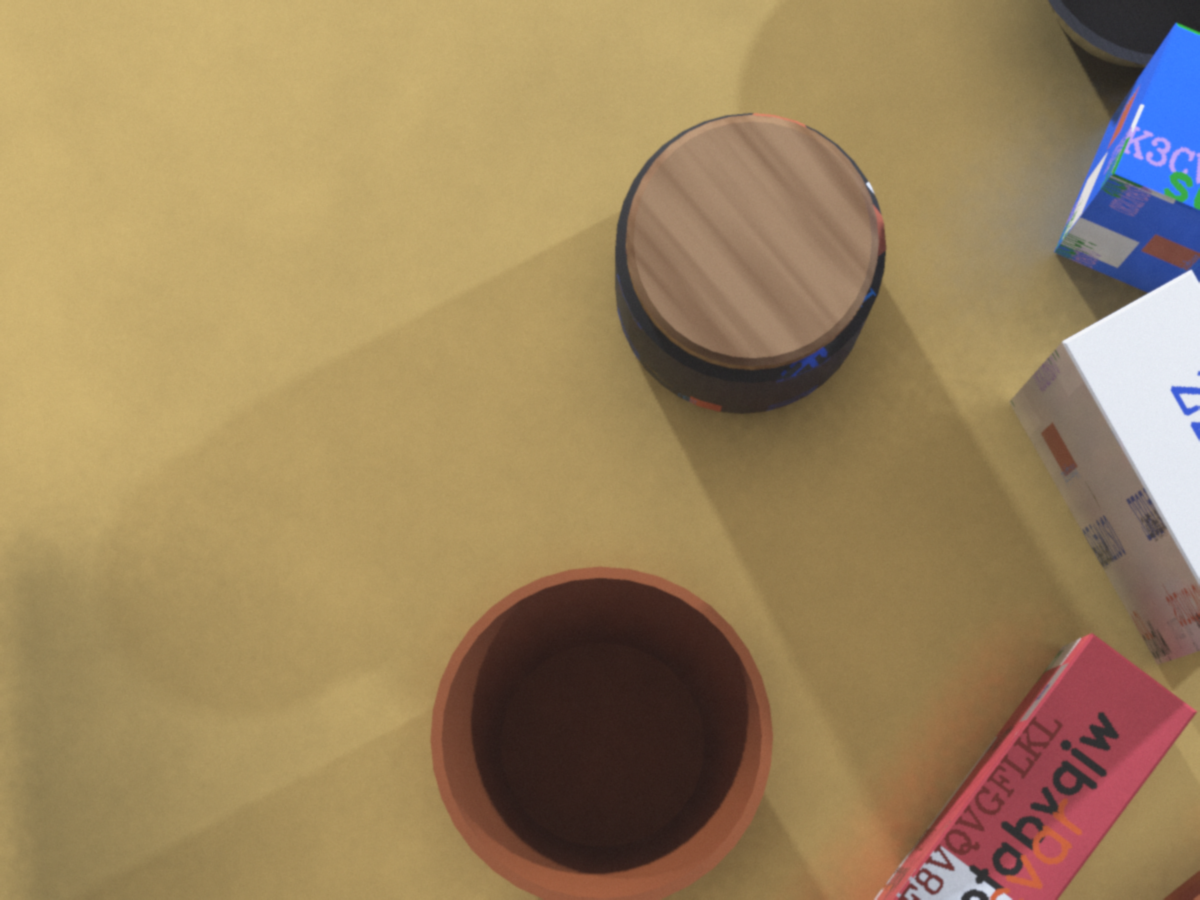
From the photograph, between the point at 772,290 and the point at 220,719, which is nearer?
the point at 772,290

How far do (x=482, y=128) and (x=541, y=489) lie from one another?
106 millimetres

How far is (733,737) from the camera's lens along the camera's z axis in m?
1.523

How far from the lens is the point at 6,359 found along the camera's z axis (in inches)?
62.55

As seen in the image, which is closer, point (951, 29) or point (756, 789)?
point (756, 789)

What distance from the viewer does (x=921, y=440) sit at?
62.46 inches

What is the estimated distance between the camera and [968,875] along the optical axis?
58.22 inches

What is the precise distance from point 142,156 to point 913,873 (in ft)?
1.031

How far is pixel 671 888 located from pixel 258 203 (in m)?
0.252

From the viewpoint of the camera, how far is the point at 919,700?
1581 millimetres

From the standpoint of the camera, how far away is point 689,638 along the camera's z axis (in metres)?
1.519

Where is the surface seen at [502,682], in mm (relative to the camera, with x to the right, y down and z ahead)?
(-27, 65, 1550)

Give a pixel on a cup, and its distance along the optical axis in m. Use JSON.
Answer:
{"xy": [601, 736], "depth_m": 1.576}

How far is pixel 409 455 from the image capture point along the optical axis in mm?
1586

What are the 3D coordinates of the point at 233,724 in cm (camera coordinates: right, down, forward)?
(-10.5, 7.9, 158.1)

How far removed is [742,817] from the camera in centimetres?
147.3

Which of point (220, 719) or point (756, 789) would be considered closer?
point (756, 789)

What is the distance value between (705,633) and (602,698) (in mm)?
88
